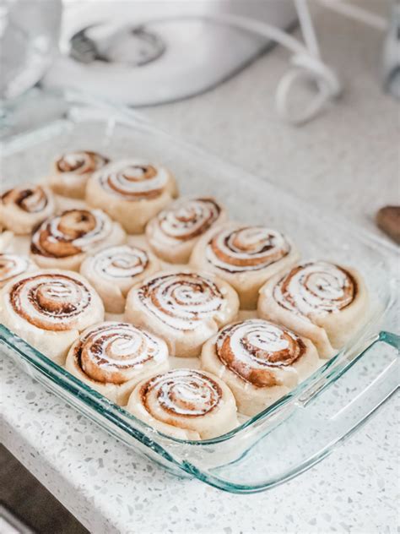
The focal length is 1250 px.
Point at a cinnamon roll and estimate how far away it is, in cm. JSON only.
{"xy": [259, 362], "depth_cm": 73.9}
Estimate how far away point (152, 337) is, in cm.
76.2
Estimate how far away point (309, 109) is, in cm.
109.8
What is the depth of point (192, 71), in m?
1.103
